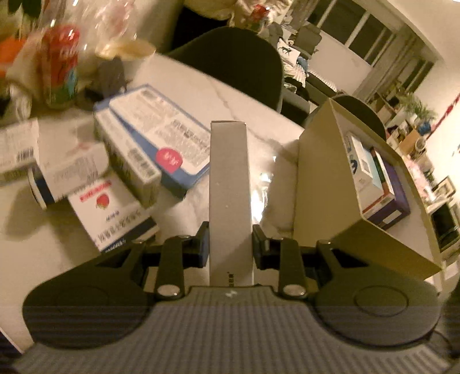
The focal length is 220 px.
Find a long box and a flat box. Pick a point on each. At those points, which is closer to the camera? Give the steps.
Long box: pixel (228, 184), depth ≈ 13.7 cm
Flat box: pixel (170, 143), depth ≈ 25.3 cm
Comparison: 13.7 < 25.3
Closer: long box
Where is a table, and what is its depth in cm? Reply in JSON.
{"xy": [266, 125], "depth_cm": 42.2}
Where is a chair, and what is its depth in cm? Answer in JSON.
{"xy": [236, 57], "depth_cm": 70.1}
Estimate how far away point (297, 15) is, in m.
3.25
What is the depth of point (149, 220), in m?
0.18
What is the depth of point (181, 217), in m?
0.23
